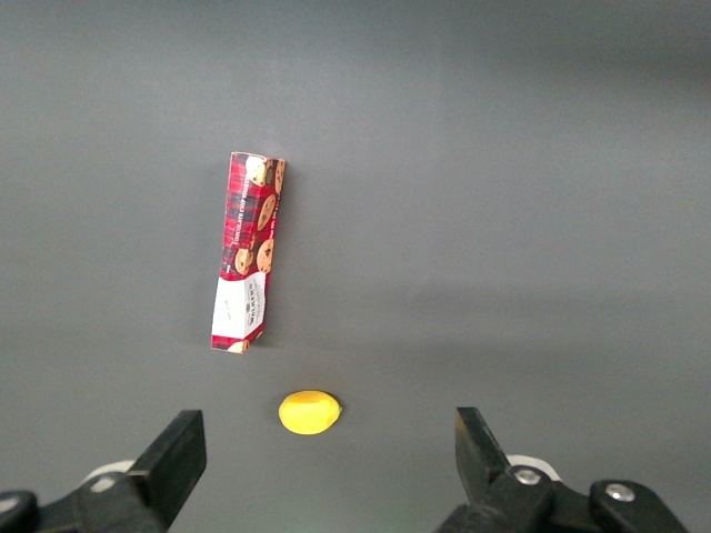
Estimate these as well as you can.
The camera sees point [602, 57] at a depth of 516 mm.
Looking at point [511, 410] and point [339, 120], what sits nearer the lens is point [339, 120].
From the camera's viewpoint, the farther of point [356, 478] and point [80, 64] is point [356, 478].
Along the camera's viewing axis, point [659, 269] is 578 mm out.
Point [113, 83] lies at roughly 514 mm from the camera.
